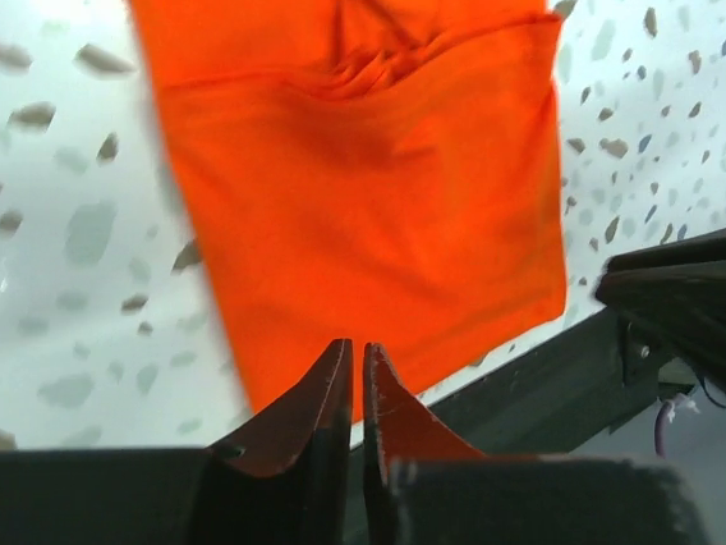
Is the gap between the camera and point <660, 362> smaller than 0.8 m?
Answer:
Yes
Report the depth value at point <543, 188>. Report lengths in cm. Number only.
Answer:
29.4
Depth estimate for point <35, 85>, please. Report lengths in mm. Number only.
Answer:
179
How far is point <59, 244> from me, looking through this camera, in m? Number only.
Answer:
0.197
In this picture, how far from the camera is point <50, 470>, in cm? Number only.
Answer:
3.4
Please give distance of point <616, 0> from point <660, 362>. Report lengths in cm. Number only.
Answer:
29.8
